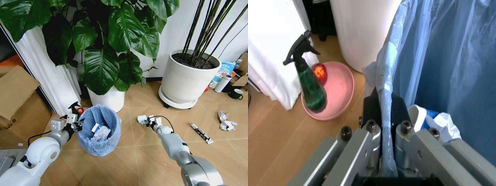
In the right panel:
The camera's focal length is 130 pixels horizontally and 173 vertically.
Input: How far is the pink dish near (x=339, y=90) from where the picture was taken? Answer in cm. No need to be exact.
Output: Maybe 52cm.
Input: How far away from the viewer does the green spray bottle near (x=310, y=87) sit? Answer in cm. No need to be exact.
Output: Its depth is about 42cm.
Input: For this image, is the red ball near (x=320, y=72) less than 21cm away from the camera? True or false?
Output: false
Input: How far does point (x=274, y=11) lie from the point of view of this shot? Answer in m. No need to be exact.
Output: Close to 0.35m.
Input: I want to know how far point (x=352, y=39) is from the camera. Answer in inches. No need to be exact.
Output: Around 18in.
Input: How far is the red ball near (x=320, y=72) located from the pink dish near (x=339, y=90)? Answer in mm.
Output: Straight line: 90mm.
